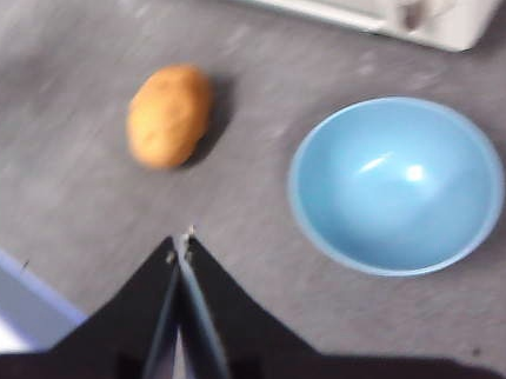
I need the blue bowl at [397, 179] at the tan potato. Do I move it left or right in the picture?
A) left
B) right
A
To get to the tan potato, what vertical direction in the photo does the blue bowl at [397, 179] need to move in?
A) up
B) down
A
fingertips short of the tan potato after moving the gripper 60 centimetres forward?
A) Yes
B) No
B
